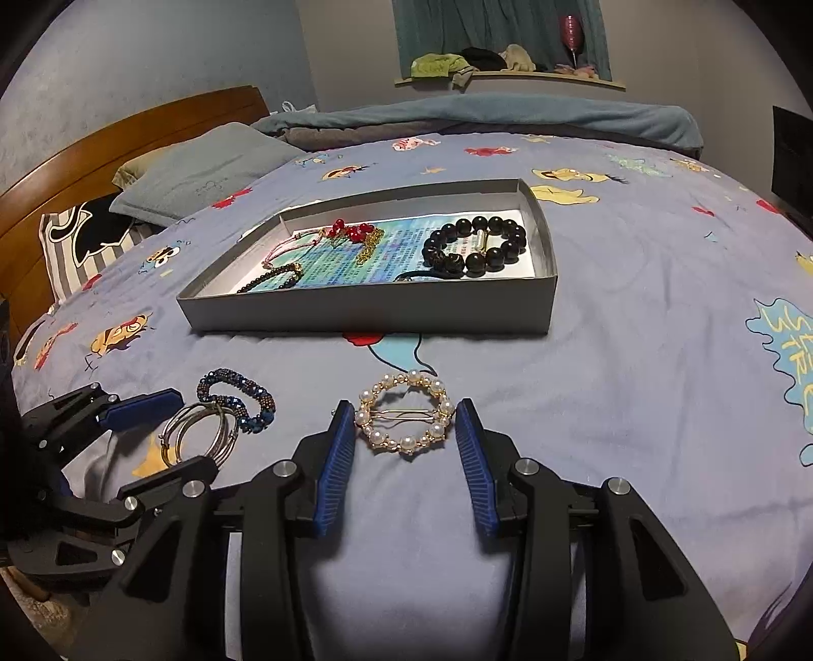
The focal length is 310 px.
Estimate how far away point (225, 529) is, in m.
0.06
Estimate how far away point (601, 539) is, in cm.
5.3
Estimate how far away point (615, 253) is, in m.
0.20
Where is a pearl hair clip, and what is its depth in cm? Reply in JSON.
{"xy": [438, 418], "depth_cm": 12.2}
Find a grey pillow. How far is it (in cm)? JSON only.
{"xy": [213, 166], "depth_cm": 78.6}
